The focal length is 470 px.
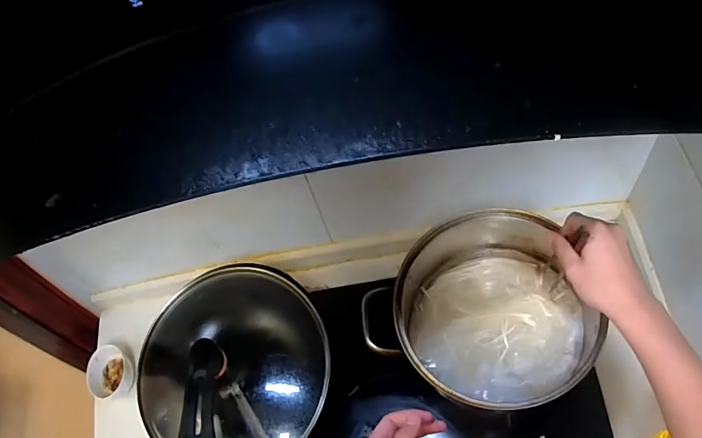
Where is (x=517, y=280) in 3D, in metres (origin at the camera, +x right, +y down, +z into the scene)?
(0.251, 0.091, 0.667)

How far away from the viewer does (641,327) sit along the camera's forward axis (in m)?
0.36

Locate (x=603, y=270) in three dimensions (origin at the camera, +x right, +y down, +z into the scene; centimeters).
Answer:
(24.3, 4.5, 40.0)

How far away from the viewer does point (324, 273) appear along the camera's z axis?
0.91 metres

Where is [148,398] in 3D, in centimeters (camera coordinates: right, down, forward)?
(-34.5, 26.9, 66.7)

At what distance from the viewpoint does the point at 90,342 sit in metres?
0.90

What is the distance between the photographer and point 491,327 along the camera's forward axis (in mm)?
635

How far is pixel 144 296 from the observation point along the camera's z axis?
0.94m

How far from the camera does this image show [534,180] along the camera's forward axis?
0.83 metres

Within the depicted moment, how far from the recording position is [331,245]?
89.2 centimetres

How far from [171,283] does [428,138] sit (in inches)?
30.66

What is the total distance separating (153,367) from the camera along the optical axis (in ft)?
2.25

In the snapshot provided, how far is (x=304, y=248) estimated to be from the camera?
34.98 inches
